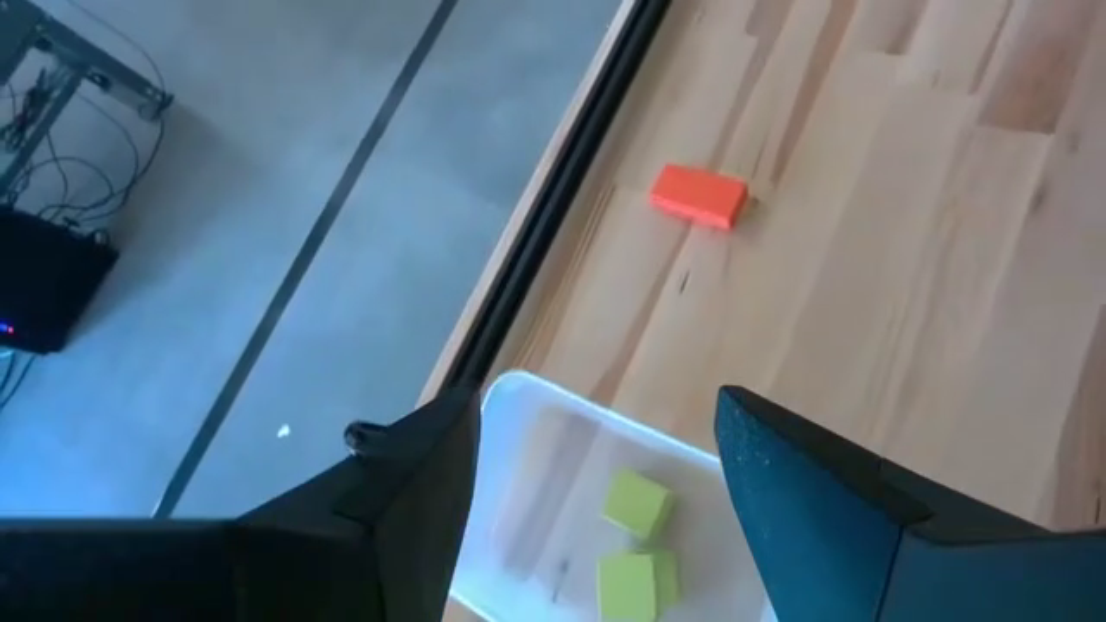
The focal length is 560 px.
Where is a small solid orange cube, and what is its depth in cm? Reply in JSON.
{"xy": [700, 196], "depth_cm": 38.1}
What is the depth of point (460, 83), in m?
1.796
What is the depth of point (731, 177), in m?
0.394
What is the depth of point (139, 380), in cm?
190.8
